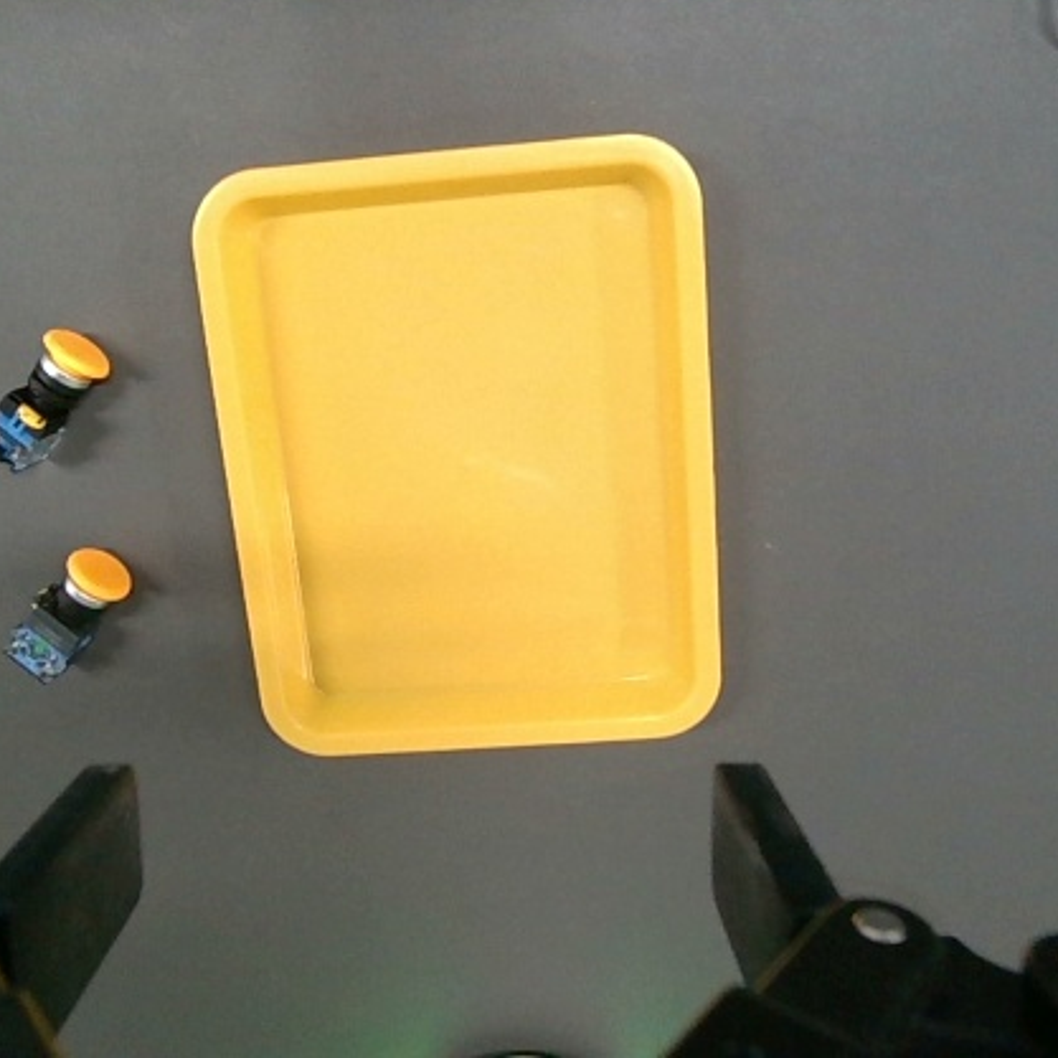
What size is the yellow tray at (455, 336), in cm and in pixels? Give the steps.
Actual size ≈ 32.9 cm
Edges: (441, 153), (483, 743)
Apparent size = √((483 - 441)² + (743 - 153)²) = 591 px
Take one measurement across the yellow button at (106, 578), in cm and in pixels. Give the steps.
Actual size ≈ 3.9 cm
Edges: (68, 559), (129, 590)
Apparent size = √((129 - 68)² + (590 - 559)²) = 68 px
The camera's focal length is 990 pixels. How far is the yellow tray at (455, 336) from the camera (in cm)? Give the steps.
Distance = focal length · actual size / apparent size = 990 · 32.9 / 591 = 55.1 cm
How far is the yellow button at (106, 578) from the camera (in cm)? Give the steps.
Distance = focal length · actual size / apparent size = 990 · 3.9 / 68 = 56.8 cm
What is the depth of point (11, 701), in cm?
61.7
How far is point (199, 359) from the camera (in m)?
0.561
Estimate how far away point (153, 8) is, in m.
0.520
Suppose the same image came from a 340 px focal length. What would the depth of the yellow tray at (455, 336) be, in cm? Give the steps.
Distance = focal length · actual size / apparent size = 340 · 32.9 / 591 = 18.9 cm
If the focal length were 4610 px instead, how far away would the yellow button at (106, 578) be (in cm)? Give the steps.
Distance = focal length · actual size / apparent size = 4610 · 3.9 / 68 = 264.4 cm
